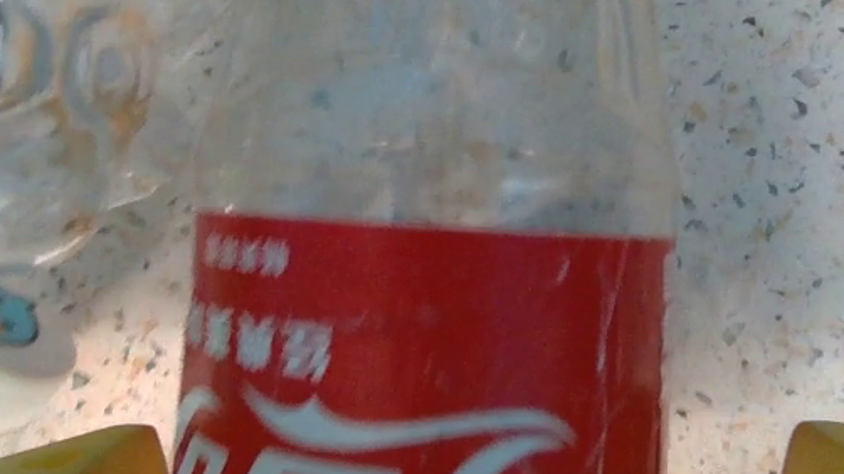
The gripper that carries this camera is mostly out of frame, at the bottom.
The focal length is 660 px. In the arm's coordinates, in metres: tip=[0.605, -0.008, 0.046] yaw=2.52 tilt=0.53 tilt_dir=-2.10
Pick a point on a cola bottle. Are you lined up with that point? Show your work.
Cola bottle: pixel (427, 310)
Where the gripper would land: (472, 457)
Offset right in the image ≈ -0.002 m
Offset up in the image ≈ 0.024 m
Image right, in the arm's axes = (cos(yaw), sin(yaw)) = (cos(2.52), sin(2.52)) = (-0.813, 0.582)
Image up, in the arm's axes = (-sin(yaw), cos(yaw)) = (-0.582, -0.813)
Move = offset right × image right + offset up × image up = -0.002 × (-0.813, 0.582) + 0.024 × (-0.582, -0.813) = (-0.012, -0.021) m
New position = tip + move = (0.605, -0.008) + (-0.012, -0.021) = (0.593, -0.029) m
Distance to move = √((-0.012)² + (-0.021)²) = 0.024 m
Lined up (within 0.02 m)? 0.024 ≥ 0.02, so no
